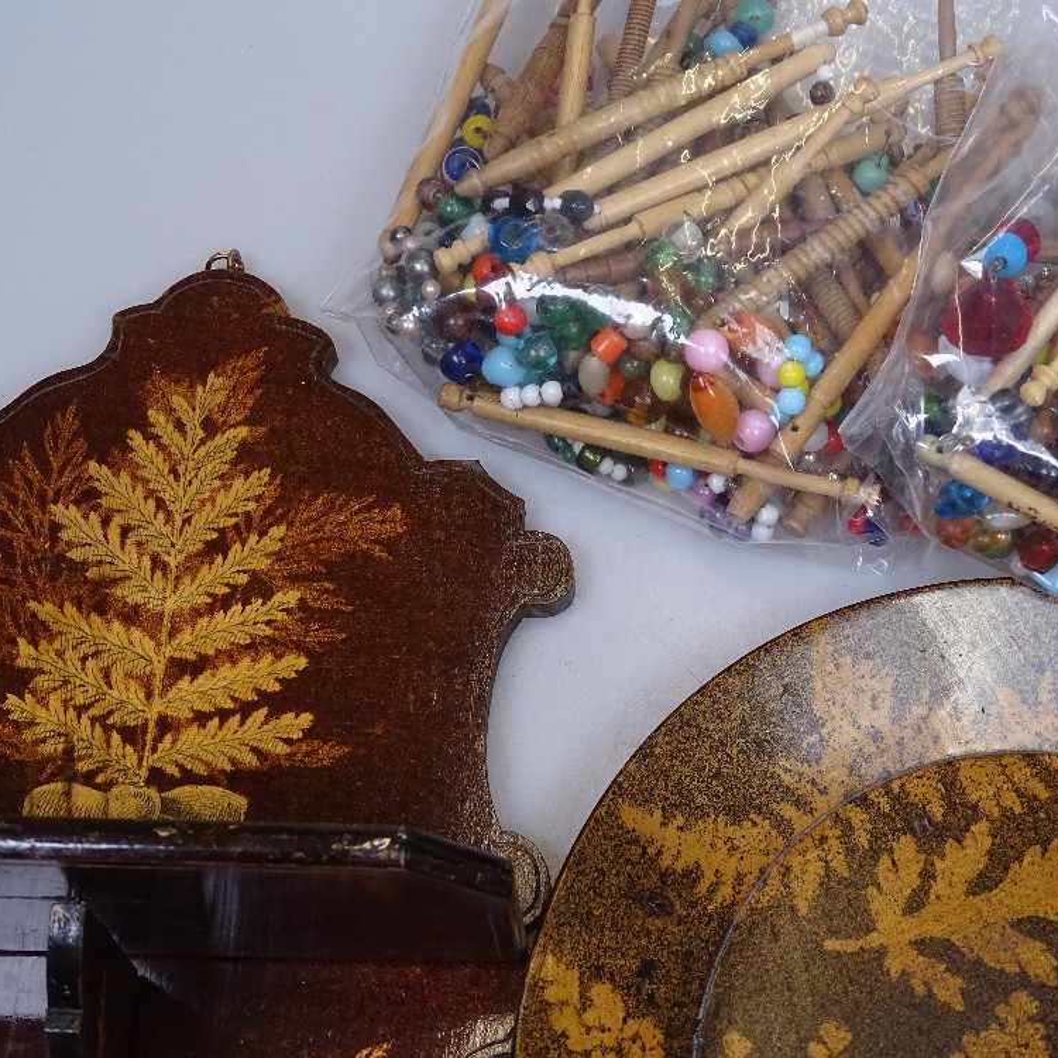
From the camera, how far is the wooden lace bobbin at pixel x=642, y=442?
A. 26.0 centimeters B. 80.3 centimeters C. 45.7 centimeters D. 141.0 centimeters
C. 45.7 centimeters
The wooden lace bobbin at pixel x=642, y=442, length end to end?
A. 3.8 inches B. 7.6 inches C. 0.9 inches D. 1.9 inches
A. 3.8 inches
